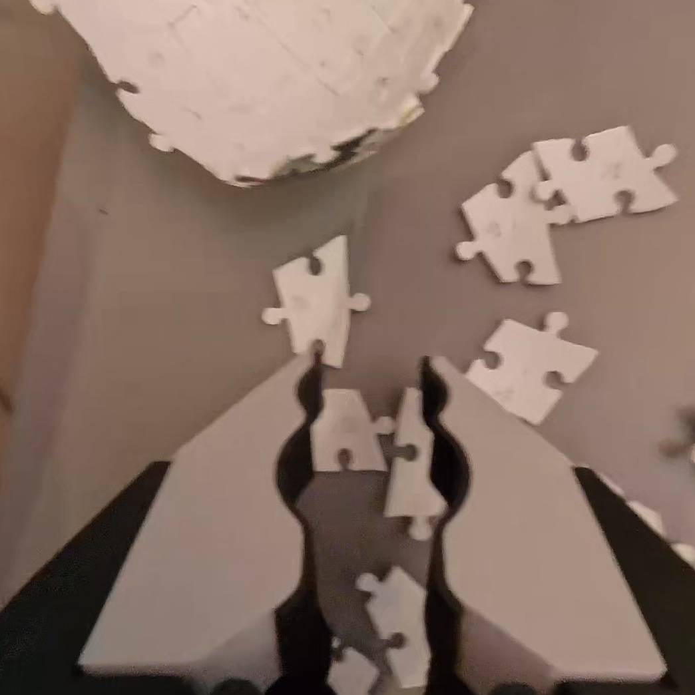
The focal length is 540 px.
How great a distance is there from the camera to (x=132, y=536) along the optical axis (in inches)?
3.05

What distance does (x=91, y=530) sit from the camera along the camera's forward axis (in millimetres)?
79

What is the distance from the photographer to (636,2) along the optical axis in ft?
0.559

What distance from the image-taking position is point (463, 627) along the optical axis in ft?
0.213

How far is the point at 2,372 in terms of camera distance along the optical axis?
25.6cm

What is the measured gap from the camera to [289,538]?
7.7 centimetres

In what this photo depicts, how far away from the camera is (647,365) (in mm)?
155

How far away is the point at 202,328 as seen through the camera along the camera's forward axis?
0.186 meters
